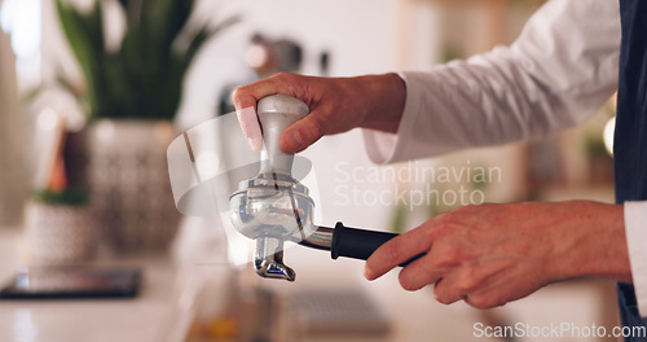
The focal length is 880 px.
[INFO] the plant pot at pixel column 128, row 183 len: 23.2 centimeters
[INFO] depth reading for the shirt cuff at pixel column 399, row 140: 88.8 centimeters
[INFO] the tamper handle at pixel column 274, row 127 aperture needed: 3.4 centimeters
